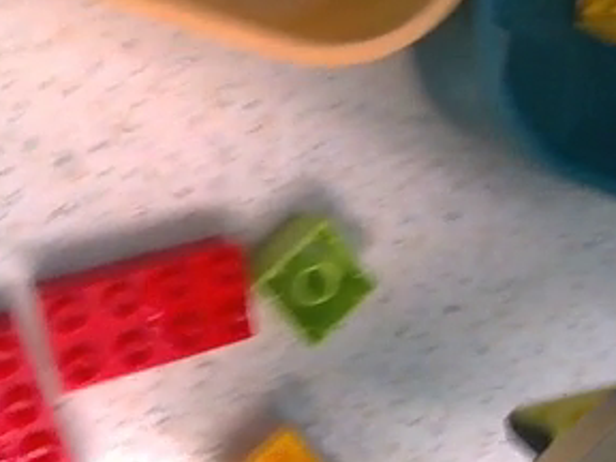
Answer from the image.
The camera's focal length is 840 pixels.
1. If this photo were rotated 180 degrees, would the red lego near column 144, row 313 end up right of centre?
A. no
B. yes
B.
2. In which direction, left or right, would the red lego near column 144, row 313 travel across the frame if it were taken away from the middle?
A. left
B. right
A.
